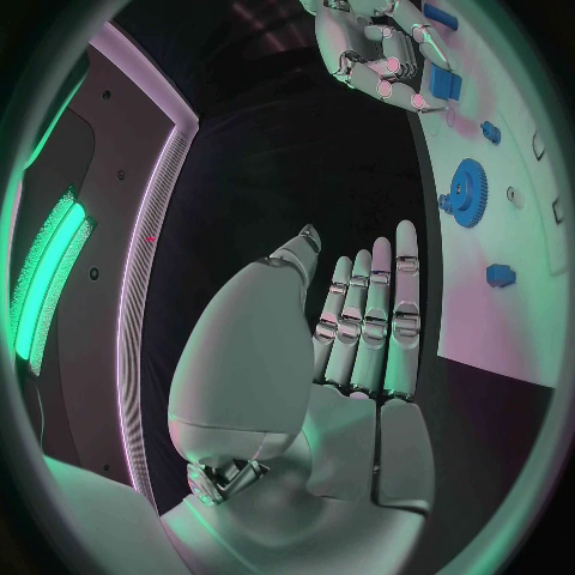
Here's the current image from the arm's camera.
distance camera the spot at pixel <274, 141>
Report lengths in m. 0.923 m.
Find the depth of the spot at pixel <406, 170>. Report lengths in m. 0.624 m.
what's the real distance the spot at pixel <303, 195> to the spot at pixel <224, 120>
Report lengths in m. 1.283 m.
